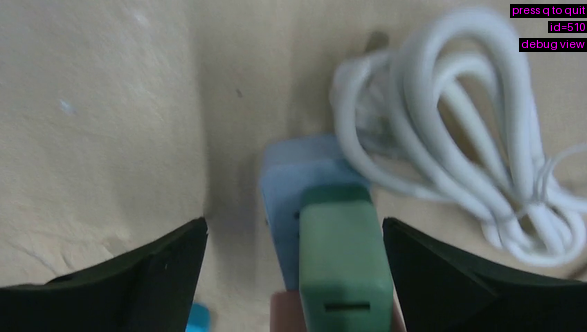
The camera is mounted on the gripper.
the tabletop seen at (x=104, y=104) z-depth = 12.4 cm.
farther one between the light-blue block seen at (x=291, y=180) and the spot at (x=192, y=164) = The spot at (x=192, y=164).
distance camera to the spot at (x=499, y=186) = 12.3 cm.
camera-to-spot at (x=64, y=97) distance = 12.1 cm.
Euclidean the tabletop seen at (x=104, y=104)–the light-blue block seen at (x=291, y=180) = 8.4 cm.
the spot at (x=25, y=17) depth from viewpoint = 10.7 cm.
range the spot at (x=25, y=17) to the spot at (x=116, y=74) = 3.2 cm.
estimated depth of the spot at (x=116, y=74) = 11.8 cm.
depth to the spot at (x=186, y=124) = 13.1 cm.
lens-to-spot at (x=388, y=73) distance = 8.7 cm.
